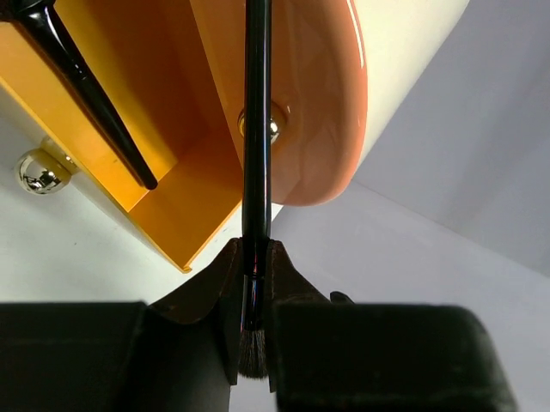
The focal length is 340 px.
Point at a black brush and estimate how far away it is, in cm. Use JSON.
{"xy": [256, 195], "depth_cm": 12.9}
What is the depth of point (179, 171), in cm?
28.8
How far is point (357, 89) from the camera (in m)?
0.128
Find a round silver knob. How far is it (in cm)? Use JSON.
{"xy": [40, 175], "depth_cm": 15.7}
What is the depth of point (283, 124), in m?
0.166
